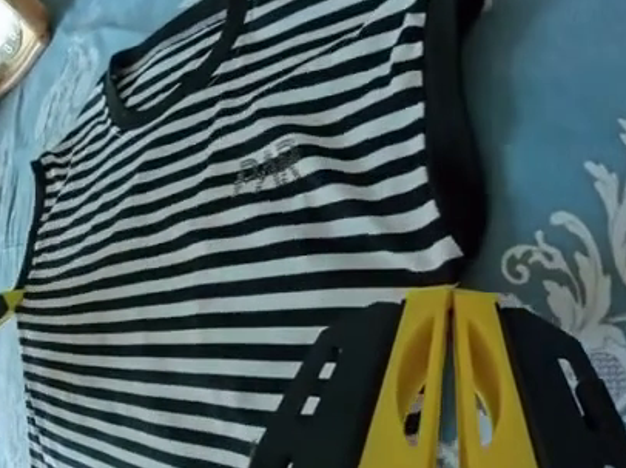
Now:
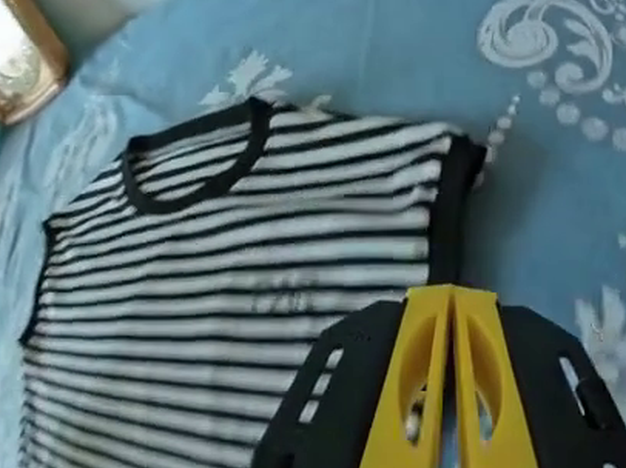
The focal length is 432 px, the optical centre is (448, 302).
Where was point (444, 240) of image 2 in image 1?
[443, 69]
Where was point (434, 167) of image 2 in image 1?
out of view
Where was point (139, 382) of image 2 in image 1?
[131, 304]
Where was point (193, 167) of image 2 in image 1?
[174, 68]
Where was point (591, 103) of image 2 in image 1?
out of view
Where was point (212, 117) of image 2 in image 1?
[190, 12]
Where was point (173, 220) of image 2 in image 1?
[155, 126]
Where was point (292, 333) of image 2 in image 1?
[280, 209]
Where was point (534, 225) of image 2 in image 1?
[557, 43]
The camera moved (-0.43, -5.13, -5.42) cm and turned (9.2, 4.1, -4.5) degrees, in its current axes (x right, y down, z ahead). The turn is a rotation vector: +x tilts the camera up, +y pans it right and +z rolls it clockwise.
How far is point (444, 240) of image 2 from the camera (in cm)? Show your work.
Match in image 1: (443, 69)
Lens distortion: too large to triangulate
Estimated depth ≈ 28.8 cm
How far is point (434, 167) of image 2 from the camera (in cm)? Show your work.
Match in image 1: out of view, so can't triangulate
Estimated depth ≈ 30.1 cm
